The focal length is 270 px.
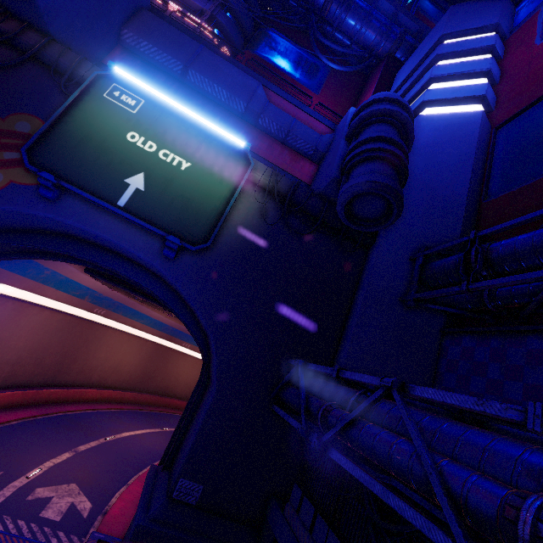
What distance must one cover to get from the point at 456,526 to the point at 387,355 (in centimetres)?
822

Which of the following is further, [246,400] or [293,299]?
[293,299]

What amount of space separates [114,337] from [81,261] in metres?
18.7

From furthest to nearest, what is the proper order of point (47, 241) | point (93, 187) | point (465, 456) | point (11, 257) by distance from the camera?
point (11, 257)
point (47, 241)
point (93, 187)
point (465, 456)

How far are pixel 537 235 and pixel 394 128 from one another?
25.9ft

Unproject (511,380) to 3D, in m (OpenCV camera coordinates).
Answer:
(7.21, 3.28, 8.17)

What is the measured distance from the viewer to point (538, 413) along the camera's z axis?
347cm

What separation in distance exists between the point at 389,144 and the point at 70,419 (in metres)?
31.2

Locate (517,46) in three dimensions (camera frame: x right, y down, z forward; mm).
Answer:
(15192, -13884, 16734)

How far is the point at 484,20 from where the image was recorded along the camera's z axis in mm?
19188

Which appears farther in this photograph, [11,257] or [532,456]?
[11,257]

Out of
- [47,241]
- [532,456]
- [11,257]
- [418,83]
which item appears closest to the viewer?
[532,456]

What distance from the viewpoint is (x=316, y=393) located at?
10.4 m

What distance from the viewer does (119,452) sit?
2152cm

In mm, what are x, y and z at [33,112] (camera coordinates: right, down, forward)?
(-9875, -6601, 11266)

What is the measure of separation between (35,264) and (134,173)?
35.4 feet

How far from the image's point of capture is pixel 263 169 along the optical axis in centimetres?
1348

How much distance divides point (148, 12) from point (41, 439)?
28.2m

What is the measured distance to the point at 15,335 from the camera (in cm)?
1948

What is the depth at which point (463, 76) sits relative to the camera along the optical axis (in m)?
17.8

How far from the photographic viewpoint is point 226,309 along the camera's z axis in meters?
11.8

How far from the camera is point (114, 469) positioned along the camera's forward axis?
62.4ft
